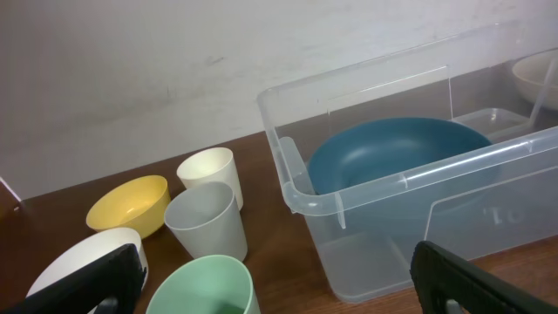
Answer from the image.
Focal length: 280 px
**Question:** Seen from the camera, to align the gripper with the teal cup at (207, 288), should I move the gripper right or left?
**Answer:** left

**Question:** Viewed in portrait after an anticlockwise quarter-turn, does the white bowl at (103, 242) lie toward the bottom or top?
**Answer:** bottom

